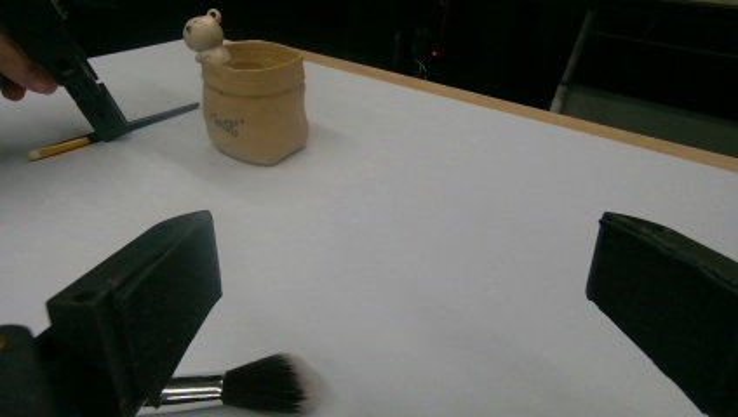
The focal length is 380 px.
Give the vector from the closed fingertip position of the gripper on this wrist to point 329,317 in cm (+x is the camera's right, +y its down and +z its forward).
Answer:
(-2.8, 4.8, 7.7)

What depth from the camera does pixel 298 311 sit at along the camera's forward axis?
0.191 m

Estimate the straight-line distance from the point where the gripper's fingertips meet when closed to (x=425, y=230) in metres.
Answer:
0.138

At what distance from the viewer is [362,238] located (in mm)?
238

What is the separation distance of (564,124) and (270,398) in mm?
426

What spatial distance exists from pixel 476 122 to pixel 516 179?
4.34 inches

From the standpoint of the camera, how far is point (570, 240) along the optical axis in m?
0.245

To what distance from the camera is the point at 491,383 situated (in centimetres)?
16.5

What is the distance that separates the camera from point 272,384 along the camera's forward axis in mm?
149

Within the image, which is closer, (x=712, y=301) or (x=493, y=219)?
(x=712, y=301)

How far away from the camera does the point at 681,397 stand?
164mm

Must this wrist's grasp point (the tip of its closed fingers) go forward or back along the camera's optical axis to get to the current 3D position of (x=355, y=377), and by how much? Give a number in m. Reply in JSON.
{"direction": "forward", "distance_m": 0.052}

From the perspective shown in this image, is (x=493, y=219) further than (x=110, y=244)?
Yes

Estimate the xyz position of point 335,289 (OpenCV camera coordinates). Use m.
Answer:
(-0.018, 0.044, 0.204)

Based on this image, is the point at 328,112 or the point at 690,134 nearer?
the point at 328,112

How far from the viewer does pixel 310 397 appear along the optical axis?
0.516 ft

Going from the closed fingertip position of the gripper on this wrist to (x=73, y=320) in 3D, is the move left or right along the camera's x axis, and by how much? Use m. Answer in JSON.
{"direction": "left", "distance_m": 0.051}

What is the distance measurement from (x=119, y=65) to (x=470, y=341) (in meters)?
0.538

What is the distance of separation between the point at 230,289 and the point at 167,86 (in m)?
0.337

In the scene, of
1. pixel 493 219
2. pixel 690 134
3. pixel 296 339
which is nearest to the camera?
pixel 296 339

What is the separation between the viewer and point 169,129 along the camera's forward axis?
0.348 metres

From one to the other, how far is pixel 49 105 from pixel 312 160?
289 mm

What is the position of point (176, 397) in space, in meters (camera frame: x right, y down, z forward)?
(-0.075, 0.074, 0.148)

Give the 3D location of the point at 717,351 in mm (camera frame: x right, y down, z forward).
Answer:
(57, 24, 62)

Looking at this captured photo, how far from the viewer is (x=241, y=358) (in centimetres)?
17.0

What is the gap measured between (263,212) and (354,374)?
0.427 ft

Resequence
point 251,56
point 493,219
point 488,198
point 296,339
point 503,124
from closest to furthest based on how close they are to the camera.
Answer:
1. point 296,339
2. point 493,219
3. point 488,198
4. point 251,56
5. point 503,124
